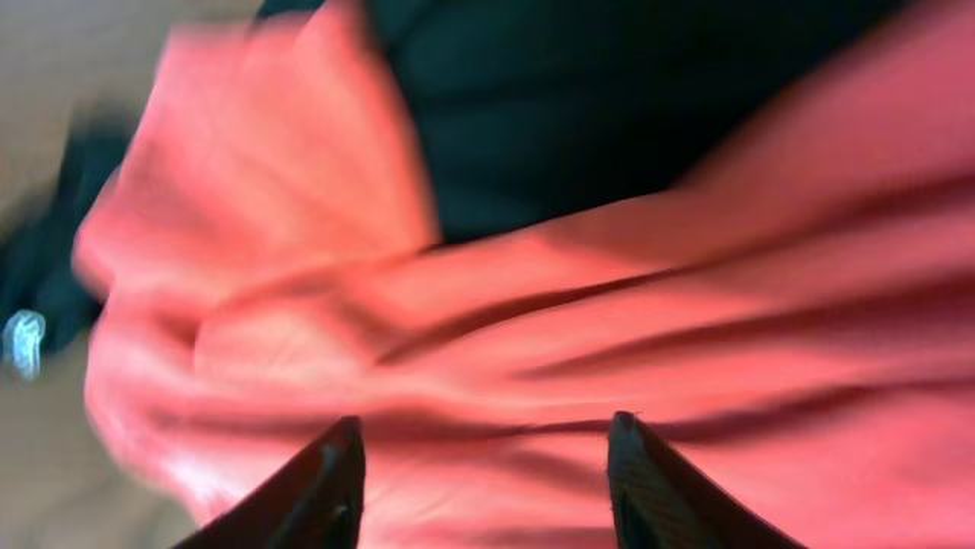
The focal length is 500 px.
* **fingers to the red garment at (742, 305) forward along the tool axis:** 0.085 metres
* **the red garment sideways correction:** right by 0.093 metres
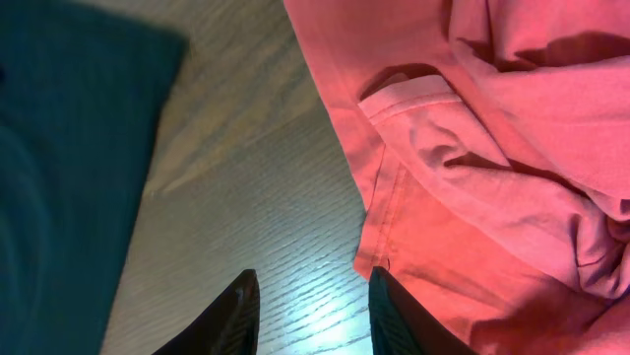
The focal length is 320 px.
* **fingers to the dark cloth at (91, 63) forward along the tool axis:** 0.189 metres
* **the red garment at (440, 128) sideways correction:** right by 0.075 metres
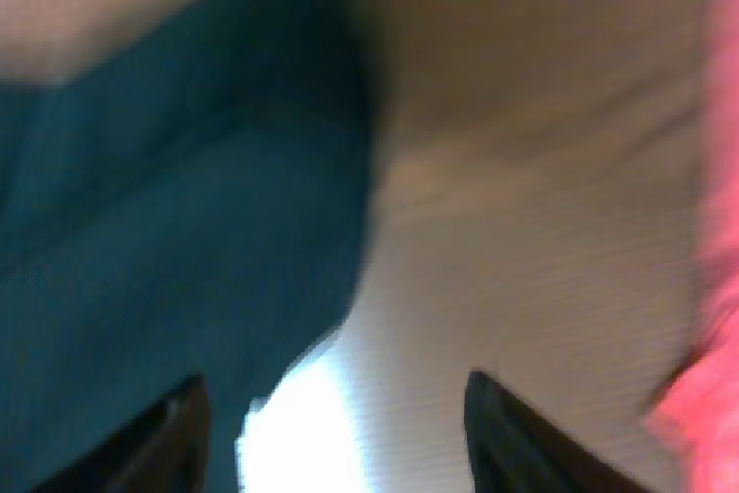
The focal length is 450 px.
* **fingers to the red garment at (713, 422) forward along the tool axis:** 0.079 metres
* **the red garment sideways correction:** right by 0.174 metres
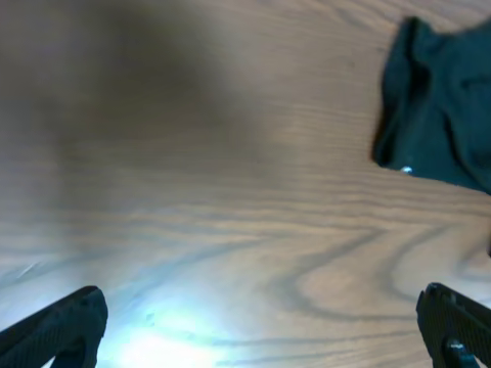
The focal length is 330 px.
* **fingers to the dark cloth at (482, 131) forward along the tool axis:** 0.268 metres
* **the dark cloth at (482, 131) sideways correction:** right by 0.233 metres
